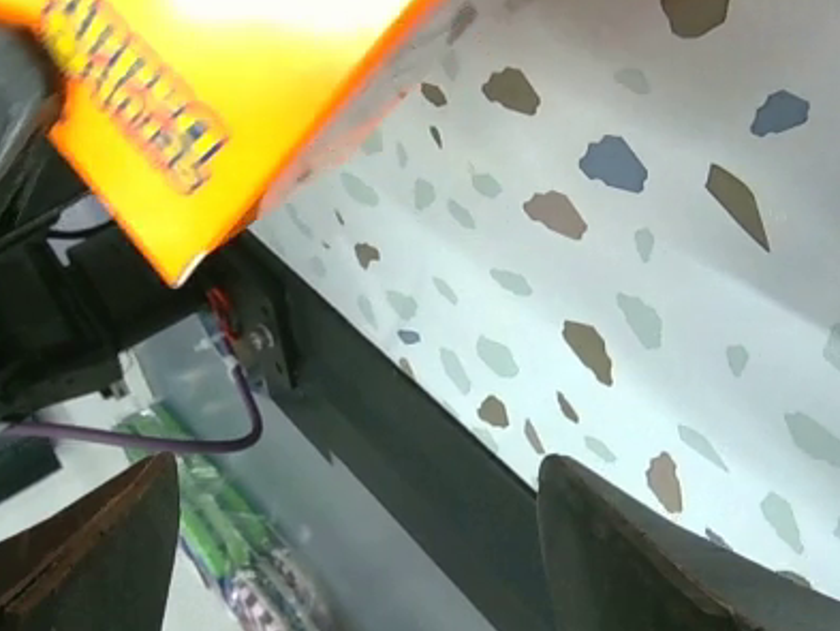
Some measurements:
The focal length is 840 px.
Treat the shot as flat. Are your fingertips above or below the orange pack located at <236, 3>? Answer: Below.
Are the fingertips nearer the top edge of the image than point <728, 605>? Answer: Yes.
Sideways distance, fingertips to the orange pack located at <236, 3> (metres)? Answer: Left: 0.017 metres.
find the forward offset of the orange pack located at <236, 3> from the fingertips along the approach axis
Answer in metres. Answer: 0.035 metres.
